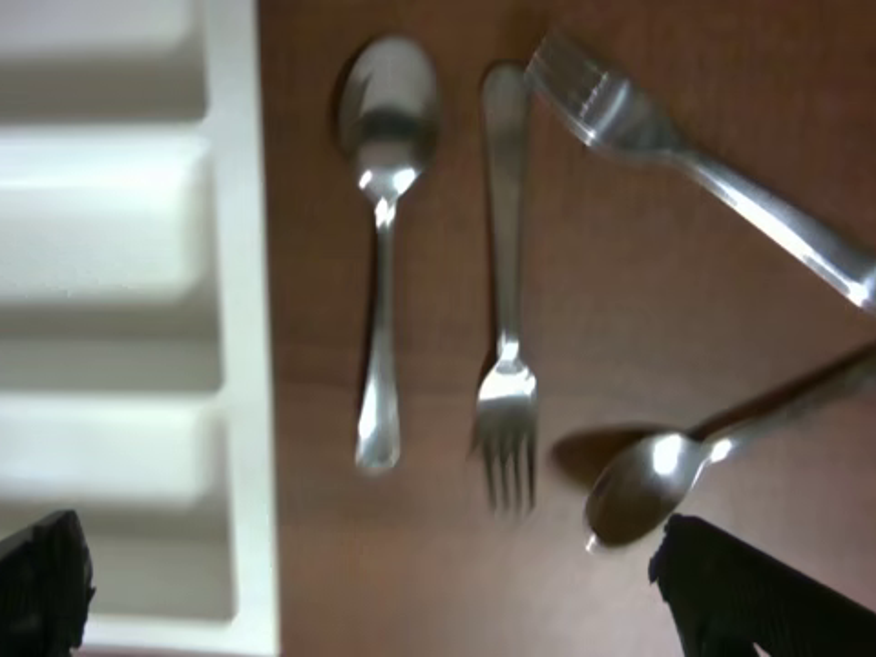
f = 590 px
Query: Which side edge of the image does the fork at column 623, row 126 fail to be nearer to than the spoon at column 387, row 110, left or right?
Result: Left.
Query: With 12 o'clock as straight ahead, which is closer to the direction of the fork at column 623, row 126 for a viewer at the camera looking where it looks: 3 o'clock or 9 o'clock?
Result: 3 o'clock.
